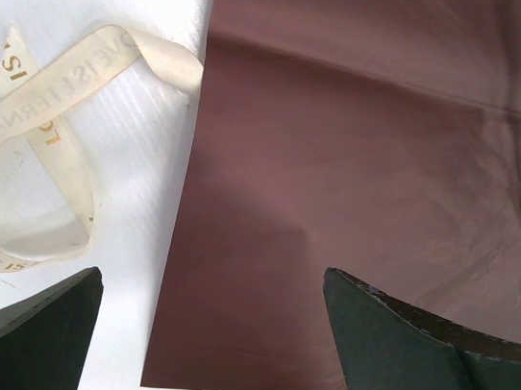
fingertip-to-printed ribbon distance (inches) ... 5.7
